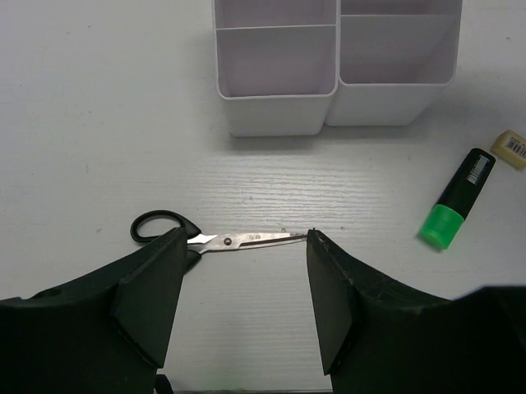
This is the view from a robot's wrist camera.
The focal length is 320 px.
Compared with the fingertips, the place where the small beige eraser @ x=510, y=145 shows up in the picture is higher.
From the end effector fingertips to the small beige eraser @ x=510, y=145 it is 29.6 cm.
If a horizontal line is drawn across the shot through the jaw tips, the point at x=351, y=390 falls below it.
